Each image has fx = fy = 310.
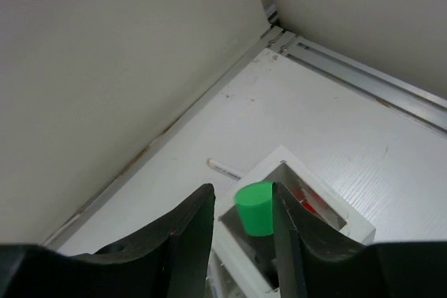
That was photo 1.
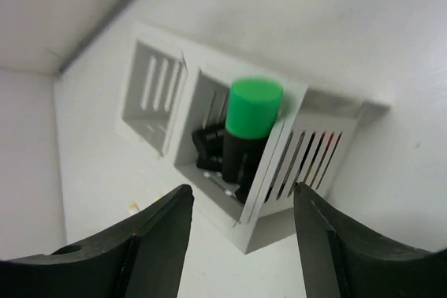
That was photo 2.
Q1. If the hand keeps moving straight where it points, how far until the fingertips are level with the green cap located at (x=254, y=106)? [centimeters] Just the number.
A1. 3.8

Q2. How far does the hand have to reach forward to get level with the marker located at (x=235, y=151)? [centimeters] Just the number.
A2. 3.6

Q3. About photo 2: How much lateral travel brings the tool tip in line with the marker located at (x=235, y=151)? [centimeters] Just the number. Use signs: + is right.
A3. -0.5

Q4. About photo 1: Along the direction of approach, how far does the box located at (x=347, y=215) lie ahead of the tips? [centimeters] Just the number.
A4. 3.3

